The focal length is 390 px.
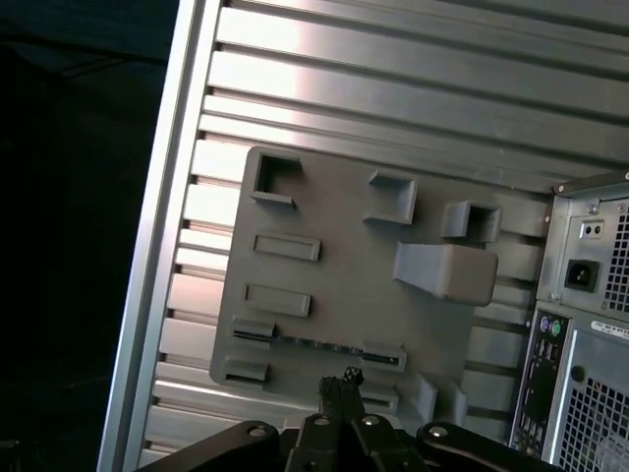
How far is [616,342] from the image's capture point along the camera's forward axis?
0.802 ft

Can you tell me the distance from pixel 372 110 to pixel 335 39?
71 mm

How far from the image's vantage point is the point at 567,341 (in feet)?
0.939

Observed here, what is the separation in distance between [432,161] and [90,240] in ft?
3.708

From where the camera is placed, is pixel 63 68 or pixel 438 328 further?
pixel 63 68

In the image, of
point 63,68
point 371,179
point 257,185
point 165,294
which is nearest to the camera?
point 257,185

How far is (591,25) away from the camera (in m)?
0.343

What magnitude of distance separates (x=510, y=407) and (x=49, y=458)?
138.1 centimetres

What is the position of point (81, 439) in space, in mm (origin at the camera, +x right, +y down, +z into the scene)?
(-706, 601, 1171)

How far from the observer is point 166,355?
1.139 ft

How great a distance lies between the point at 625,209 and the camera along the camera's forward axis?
0.899 ft

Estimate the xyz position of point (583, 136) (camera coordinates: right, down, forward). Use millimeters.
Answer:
(241, -94, 344)

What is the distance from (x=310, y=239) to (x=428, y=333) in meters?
0.133

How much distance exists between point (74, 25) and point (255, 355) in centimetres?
131.0

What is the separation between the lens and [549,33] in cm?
34.3

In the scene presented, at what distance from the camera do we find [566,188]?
0.321m

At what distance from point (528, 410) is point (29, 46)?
1.509 metres

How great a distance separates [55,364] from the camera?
1.167m

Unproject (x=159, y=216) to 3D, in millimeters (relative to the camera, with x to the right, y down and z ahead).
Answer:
(-136, -22, 344)

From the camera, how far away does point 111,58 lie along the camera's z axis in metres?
1.149

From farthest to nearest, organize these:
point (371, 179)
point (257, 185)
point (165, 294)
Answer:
point (165, 294) → point (371, 179) → point (257, 185)

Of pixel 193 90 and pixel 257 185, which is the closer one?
pixel 257 185

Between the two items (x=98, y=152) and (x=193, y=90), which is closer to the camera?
(x=193, y=90)
